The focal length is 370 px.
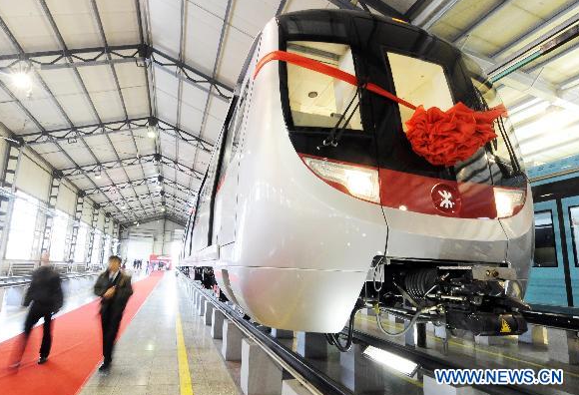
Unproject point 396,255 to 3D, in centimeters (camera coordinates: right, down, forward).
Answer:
(54, 29, 185)

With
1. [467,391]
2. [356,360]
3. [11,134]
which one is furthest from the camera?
[11,134]

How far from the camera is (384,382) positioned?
13.4 ft

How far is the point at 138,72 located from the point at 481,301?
14667mm

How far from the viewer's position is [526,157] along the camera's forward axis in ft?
43.5

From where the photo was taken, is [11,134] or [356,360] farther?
[11,134]

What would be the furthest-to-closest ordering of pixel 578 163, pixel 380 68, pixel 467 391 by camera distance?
pixel 578 163
pixel 380 68
pixel 467 391

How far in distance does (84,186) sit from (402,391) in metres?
28.4

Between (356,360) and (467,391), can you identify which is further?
(356,360)

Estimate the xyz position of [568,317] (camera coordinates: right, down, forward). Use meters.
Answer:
(2.65, 1.14, 3.47)

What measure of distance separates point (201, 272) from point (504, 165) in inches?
233

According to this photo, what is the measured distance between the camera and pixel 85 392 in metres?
3.73

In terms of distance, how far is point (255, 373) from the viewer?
11.5 ft

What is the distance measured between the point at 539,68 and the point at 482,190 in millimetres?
7300

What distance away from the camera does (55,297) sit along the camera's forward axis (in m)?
4.98

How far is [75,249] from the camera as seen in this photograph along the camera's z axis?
26.5 metres

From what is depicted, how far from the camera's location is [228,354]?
193 inches

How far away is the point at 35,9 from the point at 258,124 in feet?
36.5

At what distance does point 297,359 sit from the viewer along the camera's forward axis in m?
3.01

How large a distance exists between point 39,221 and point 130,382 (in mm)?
20281

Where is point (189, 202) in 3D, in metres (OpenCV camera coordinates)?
(-9.06, 0.50, 33.33)

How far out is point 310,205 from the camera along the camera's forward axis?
5.99ft

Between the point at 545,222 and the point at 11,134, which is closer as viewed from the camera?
the point at 545,222
